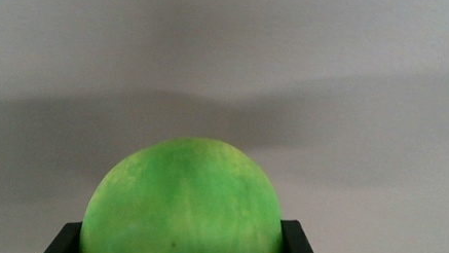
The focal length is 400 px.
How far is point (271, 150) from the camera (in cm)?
24.3
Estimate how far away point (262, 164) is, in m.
0.248
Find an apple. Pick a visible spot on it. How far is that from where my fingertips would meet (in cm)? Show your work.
Where the fingertips would meet: pixel (182, 233), depth ≈ 16.4 cm
Apple: pixel (182, 226), depth ≈ 12.2 cm
Forward = object depth - fingertip depth = 12.2 - 16.4 = -4.2 cm
Right of the fingertips ≈ 0.3 cm
Down from the fingertips ≈ -1.8 cm
Straight-line distance = sqrt(forward^2 + right^2 + down^2) = sqrt((-4.2)^2 + 0.3^2 + (-1.8)^2) = 4.6 cm
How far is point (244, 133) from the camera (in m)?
0.238
